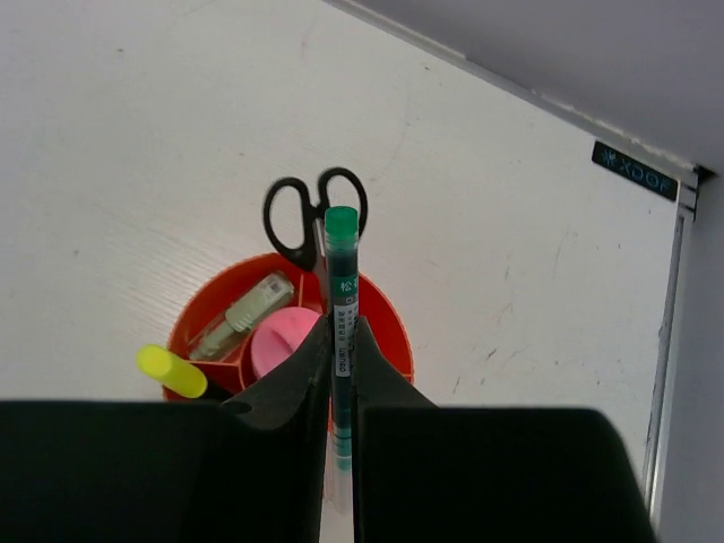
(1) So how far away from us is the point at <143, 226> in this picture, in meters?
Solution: Approximately 0.365 meters.
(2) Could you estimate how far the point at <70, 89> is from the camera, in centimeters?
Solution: Approximately 38.9 centimeters.
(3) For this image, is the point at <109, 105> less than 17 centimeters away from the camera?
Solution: No.
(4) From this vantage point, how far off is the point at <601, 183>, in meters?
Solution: Approximately 0.481 meters.
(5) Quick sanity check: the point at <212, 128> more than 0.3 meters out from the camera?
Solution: Yes.
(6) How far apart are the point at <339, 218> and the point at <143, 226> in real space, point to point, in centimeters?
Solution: Approximately 30.4 centimeters.
